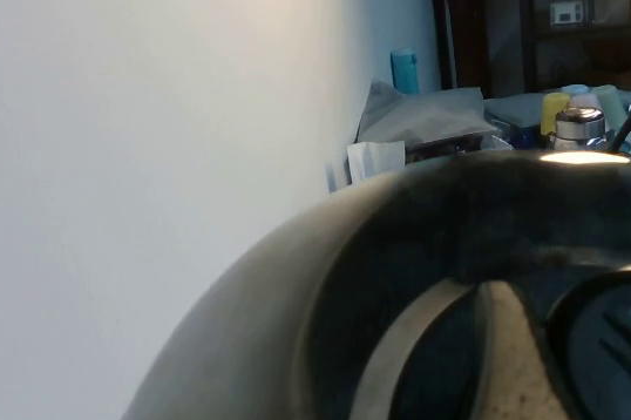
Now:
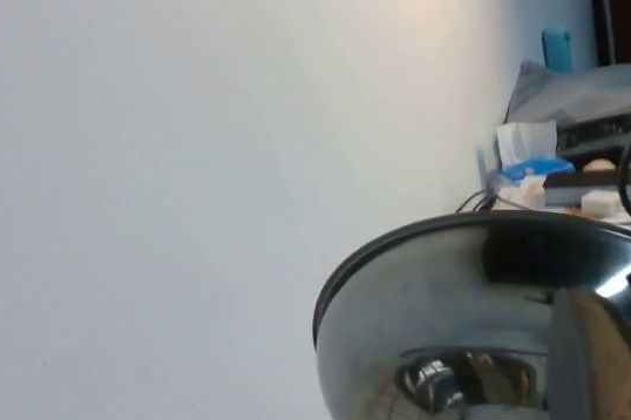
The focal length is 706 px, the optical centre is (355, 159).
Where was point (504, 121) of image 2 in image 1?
[355, 140]
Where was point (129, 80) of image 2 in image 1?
out of view
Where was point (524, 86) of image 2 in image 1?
[374, 105]
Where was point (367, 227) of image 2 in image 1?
[213, 248]
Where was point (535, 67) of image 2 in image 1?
[384, 87]
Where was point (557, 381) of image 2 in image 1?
on the gripper
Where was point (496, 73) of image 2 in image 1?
[348, 92]
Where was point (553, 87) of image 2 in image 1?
[401, 108]
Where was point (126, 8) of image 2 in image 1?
out of view
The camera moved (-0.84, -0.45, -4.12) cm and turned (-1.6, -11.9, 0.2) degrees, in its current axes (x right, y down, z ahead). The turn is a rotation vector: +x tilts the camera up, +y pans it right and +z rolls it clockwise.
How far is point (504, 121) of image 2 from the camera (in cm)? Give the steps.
Match in image 1: (355, 140)
Lens distortion: small
Without the rotation = (355, 140) rotated by (1.6, 11.9, -0.2) degrees = (504, 119)
Shift in y = 119 - 121 = -2 px, too small to triangulate
Estimated depth ~ 243.3 cm
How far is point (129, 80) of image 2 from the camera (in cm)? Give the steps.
Match in image 1: out of view, so can't triangulate
Estimated depth ~ 64.4 cm
